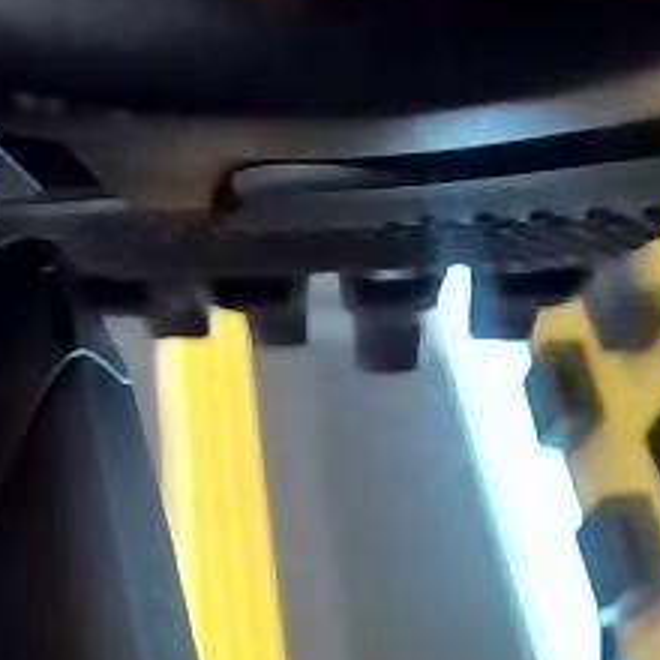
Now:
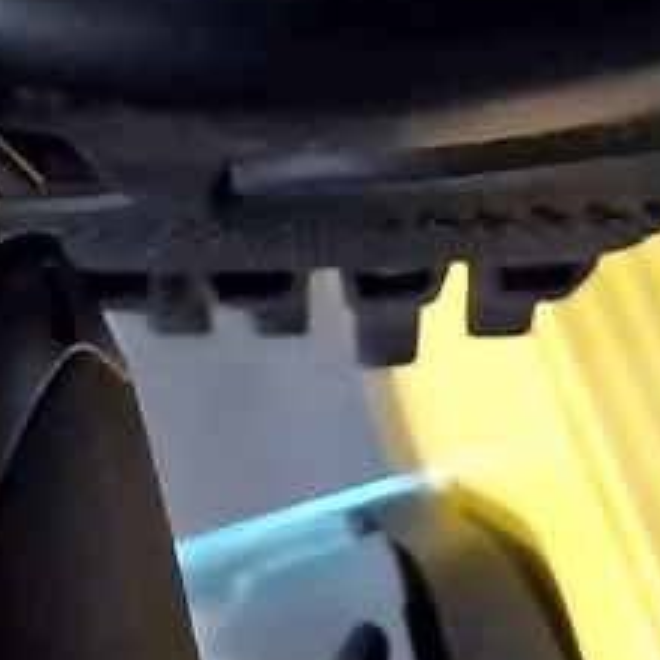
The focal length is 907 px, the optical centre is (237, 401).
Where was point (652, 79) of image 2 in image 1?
on the gripper
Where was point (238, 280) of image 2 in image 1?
on the gripper
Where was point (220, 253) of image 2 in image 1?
on the gripper
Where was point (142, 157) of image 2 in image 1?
on the gripper
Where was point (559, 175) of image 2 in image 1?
on the gripper
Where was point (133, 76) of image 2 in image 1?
on the gripper
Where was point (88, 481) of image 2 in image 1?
on the gripper
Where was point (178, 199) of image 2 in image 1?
on the gripper
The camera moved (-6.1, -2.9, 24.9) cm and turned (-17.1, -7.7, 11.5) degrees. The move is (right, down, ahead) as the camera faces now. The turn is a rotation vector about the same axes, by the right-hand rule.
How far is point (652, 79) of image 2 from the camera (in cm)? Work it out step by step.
In image 1: it moves with the camera, so can't triangulate
Estimated depth ≈ 5.6 cm
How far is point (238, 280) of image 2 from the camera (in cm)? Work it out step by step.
In image 1: it moves with the camera, so can't triangulate
Estimated depth ≈ 9.4 cm
